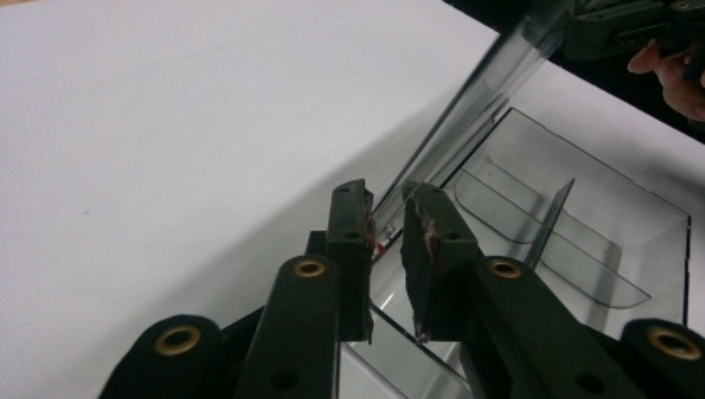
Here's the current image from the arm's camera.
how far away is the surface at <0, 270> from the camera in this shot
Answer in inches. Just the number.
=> 6.0
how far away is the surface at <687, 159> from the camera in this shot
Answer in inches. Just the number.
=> 13.8
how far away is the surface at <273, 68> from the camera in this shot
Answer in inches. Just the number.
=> 11.2
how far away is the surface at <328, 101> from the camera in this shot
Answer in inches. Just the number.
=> 10.8
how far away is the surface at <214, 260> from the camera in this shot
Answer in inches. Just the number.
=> 6.9
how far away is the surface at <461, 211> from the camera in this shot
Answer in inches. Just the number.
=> 9.2
